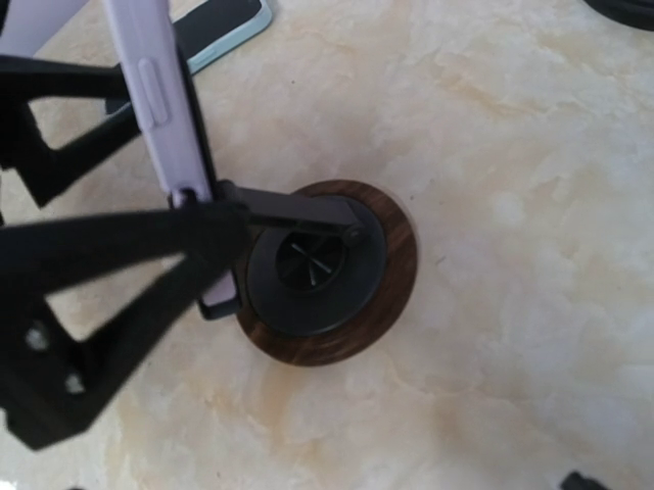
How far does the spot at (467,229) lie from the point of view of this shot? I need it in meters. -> 0.22
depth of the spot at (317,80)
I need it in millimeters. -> 310
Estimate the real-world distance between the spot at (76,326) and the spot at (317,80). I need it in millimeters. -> 213
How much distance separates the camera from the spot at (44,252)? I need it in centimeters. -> 11
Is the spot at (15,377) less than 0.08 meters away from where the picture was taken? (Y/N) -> N
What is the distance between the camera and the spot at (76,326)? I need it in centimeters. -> 30
